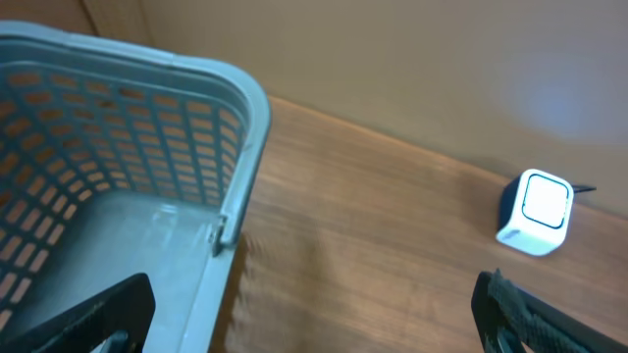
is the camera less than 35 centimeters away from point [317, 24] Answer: No.
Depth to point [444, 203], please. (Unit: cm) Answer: 59.0
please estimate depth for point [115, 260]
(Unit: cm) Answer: 44.3
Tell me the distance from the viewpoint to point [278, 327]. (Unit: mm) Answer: 441
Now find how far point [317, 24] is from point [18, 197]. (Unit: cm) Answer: 46.8
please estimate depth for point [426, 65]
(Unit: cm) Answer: 51.6
